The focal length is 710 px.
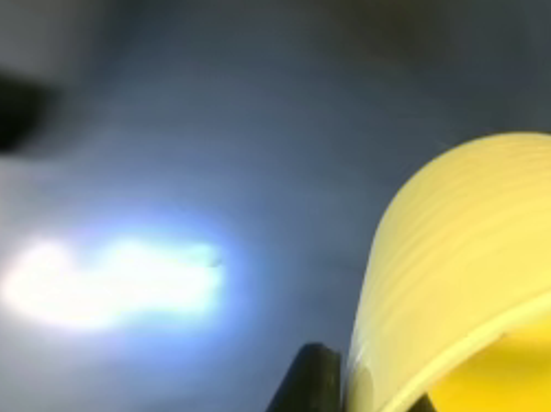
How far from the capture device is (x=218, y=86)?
0.256 meters

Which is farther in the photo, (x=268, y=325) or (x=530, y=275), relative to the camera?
(x=268, y=325)

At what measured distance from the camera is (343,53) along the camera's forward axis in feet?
0.854

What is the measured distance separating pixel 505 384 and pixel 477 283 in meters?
0.073

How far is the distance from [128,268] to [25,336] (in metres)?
0.044

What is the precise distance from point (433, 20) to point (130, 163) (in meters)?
0.124

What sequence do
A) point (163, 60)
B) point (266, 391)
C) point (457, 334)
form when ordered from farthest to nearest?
point (266, 391)
point (163, 60)
point (457, 334)

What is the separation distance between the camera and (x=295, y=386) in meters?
0.086

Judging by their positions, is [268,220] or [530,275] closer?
[530,275]

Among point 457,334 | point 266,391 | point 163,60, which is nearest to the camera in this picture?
point 457,334

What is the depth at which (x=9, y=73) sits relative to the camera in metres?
0.242

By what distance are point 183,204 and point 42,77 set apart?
6.6 cm

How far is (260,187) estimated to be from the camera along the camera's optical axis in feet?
0.879

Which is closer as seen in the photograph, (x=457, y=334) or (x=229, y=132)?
(x=457, y=334)

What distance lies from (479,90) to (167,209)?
129mm

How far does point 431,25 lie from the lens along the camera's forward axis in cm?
26.4

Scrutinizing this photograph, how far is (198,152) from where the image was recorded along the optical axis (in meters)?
0.261

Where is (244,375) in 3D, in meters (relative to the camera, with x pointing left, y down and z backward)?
(0.012, 0.066, -0.284)

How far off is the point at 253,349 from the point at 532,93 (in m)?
0.150

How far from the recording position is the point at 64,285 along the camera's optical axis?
263 mm

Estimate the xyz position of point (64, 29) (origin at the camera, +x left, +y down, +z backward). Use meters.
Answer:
(0.071, -0.060, -0.242)

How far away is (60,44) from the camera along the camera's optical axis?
24.3 centimetres

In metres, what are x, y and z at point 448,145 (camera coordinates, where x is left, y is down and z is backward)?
(-0.069, -0.024, -0.278)
